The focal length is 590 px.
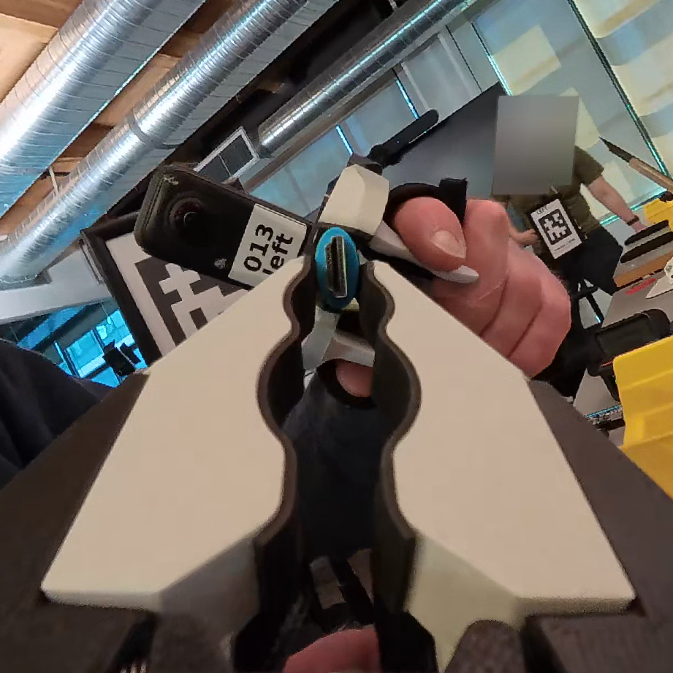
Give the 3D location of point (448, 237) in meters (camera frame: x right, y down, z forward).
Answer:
(0.036, -0.032, 0.188)

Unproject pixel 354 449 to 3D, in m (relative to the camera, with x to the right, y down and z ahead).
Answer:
(0.012, 0.076, 0.406)

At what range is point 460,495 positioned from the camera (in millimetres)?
76

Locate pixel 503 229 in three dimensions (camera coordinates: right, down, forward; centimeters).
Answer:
(6.6, -4.3, 23.0)

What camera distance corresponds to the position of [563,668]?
0.193 feet

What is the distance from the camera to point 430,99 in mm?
4899

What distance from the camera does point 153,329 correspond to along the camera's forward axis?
82.2 centimetres

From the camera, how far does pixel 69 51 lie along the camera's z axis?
10.098 feet

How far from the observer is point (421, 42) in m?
4.54

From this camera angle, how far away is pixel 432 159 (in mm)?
3753

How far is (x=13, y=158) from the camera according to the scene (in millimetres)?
3540

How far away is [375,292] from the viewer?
119mm
